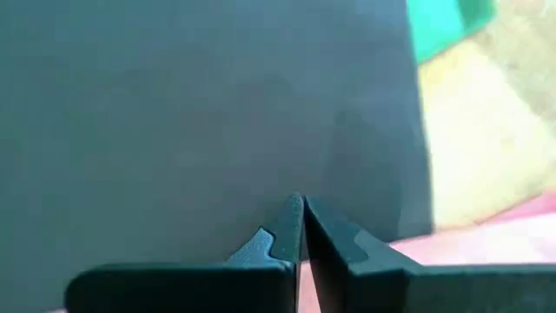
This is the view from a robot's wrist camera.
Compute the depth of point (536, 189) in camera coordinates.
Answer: around 0.101 m
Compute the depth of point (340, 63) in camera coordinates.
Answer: around 0.116 m
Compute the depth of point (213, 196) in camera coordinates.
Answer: around 0.124 m
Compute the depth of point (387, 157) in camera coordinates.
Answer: around 0.112 m
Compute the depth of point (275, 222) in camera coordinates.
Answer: around 0.078 m
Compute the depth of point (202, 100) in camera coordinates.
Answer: around 0.126 m
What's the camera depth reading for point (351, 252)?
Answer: around 0.063 m
